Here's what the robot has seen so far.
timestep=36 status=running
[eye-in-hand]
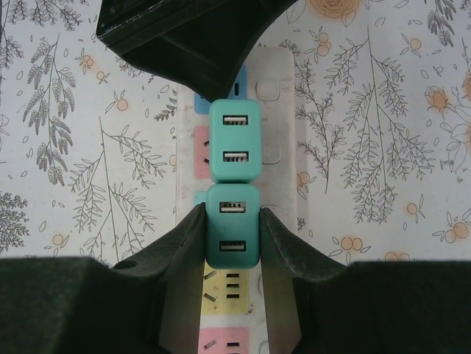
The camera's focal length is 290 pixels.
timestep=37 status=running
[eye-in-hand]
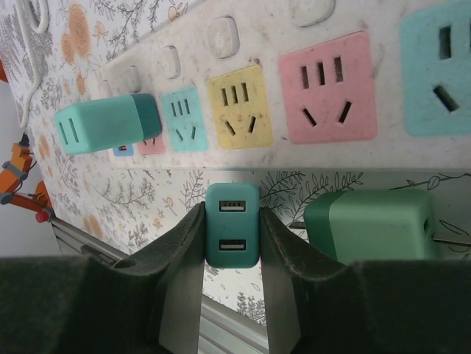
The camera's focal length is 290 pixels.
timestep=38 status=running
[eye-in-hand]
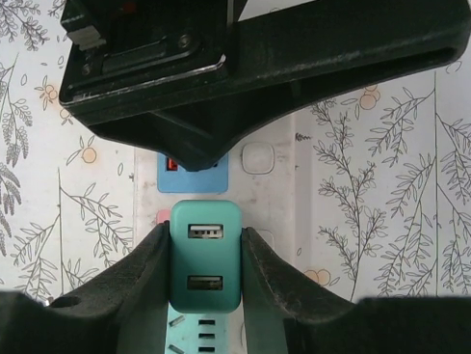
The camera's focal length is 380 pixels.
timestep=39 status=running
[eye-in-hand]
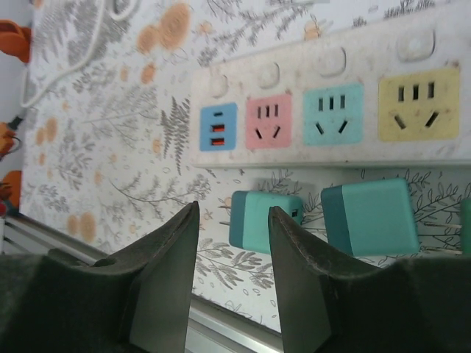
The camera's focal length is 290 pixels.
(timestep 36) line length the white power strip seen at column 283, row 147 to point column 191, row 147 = 6.0 centimetres
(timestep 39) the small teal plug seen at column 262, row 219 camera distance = 19.4 centimetres
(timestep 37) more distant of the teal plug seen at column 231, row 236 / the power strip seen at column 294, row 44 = The teal plug
